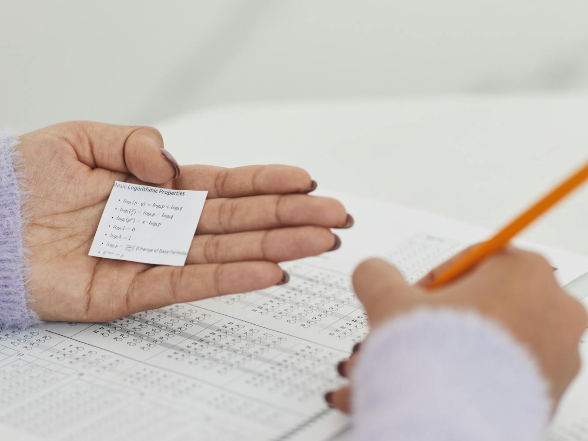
Depth-wise, of the yellow pencil at pixel (536, 210) and the small paper note, the nearer is the yellow pencil.
Seen from the camera, the spot at pixel (424, 405) lies at a depth of 55 cm.
The spot at pixel (465, 384) is at a depth of 55 cm.
The range from the camera to the spot at pixel (256, 326) is 71 cm.
The estimated depth of the spot at pixel (485, 210) from the camera is 88 cm.
